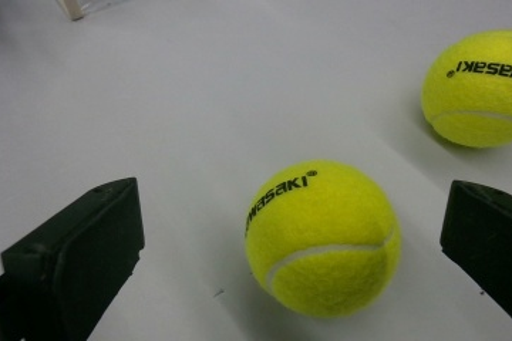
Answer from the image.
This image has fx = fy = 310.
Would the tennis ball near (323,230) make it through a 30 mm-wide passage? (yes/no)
no
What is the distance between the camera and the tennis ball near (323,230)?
10.8 cm
